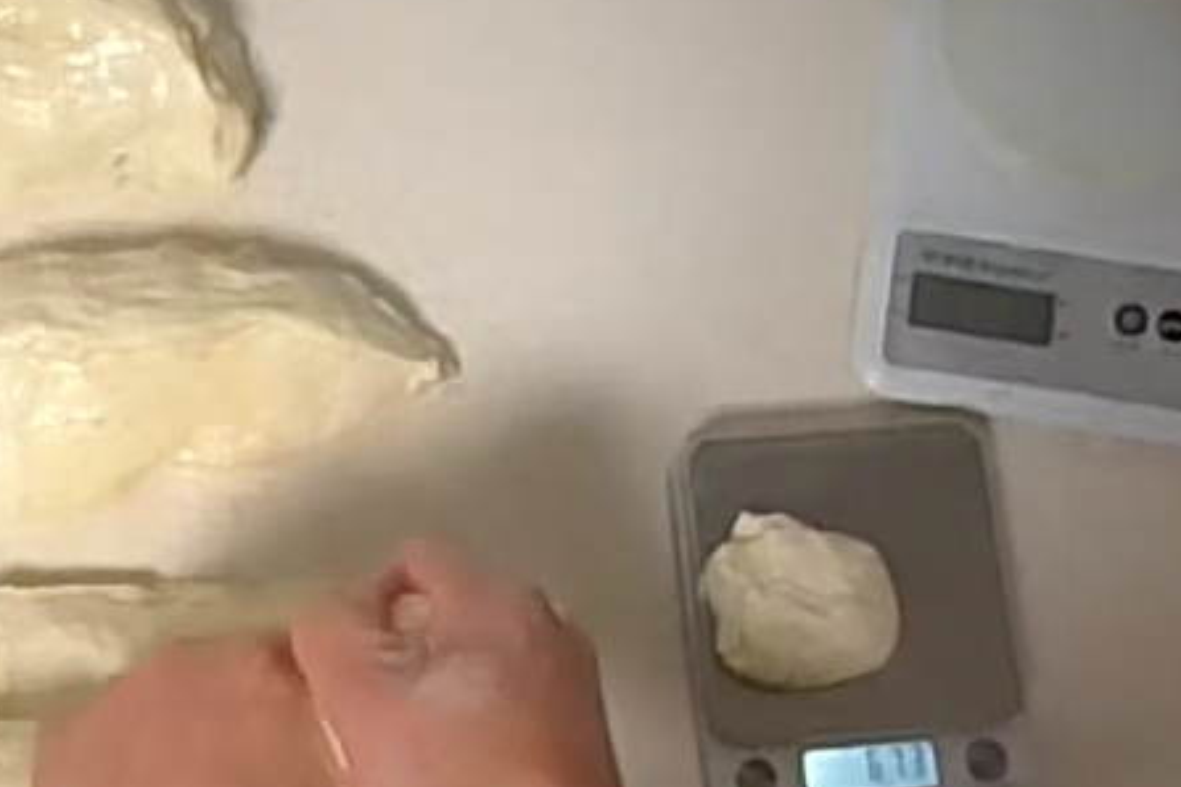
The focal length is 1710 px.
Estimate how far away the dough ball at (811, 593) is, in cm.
54.1
